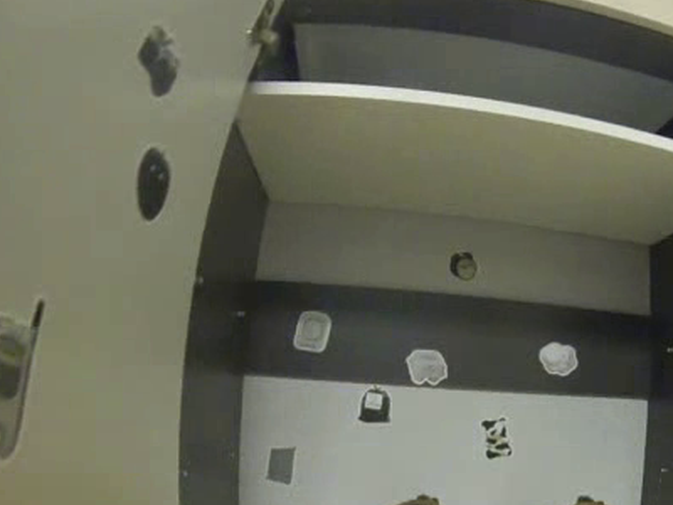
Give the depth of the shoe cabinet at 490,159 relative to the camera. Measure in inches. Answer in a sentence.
The camera is separated from the shoe cabinet at 490,159 by 19 inches.

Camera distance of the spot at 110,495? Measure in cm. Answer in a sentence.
From the viewpoint of this photo, the spot at 110,495 is 21 centimeters away.

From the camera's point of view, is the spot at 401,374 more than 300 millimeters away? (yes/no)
yes

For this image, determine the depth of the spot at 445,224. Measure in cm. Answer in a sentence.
Relative to the camera, the spot at 445,224 sits at a depth of 62 centimeters.

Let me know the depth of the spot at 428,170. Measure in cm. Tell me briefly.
The spot at 428,170 is at a depth of 52 centimeters.

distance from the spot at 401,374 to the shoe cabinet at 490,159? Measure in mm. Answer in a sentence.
Measured point to point, the spot at 401,374 and the shoe cabinet at 490,159 are 275 millimeters apart.

